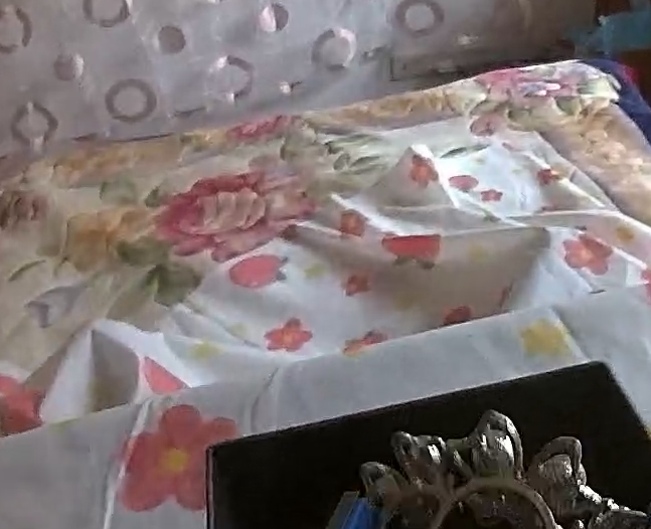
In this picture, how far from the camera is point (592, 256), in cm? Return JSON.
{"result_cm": 58.4}
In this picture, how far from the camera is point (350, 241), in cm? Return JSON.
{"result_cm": 81.1}
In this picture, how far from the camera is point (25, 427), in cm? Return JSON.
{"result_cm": 51.3}
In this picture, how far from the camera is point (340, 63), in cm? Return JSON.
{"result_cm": 192.2}
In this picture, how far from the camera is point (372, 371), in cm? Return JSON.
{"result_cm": 27.0}
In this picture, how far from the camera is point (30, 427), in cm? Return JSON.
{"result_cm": 51.2}
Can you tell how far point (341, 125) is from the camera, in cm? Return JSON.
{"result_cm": 117.5}
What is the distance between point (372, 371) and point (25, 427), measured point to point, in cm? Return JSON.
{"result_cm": 40.1}
